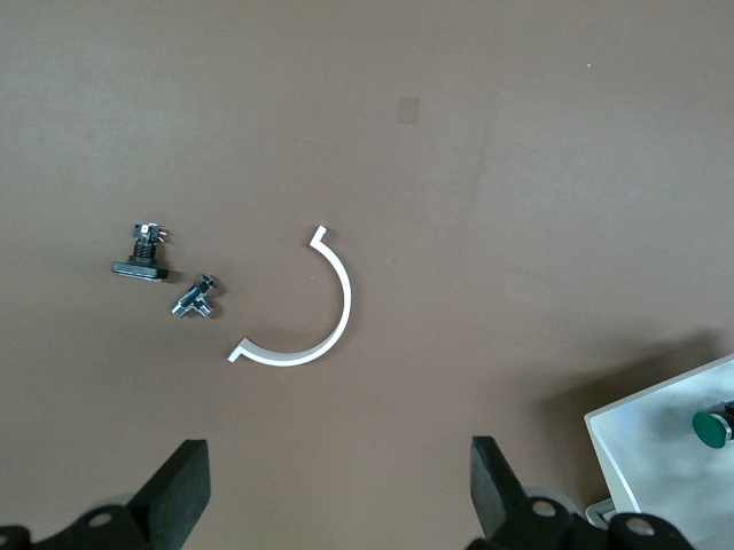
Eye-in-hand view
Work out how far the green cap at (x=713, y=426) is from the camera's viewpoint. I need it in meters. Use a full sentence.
The green cap at (x=713, y=426) has a depth from the camera of 0.483 m.
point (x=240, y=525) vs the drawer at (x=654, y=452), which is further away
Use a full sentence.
Comparing how far point (x=240, y=525) and the drawer at (x=654, y=452) are from the camera, the farther is point (x=240, y=525).
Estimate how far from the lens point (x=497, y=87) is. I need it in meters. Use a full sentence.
Point (x=497, y=87) lies at roughly 0.503 m from the camera.
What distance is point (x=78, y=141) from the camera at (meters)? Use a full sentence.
From the viewpoint of this photo, point (x=78, y=141) is 0.497 m away.
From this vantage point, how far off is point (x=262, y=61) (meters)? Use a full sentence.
From where the picture was taken, point (x=262, y=61) is about 0.489 m away.
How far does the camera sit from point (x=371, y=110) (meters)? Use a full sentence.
The photo places point (x=371, y=110) at a depth of 0.502 m.
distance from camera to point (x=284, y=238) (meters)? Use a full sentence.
The distance from the camera to point (x=284, y=238) is 0.524 m.
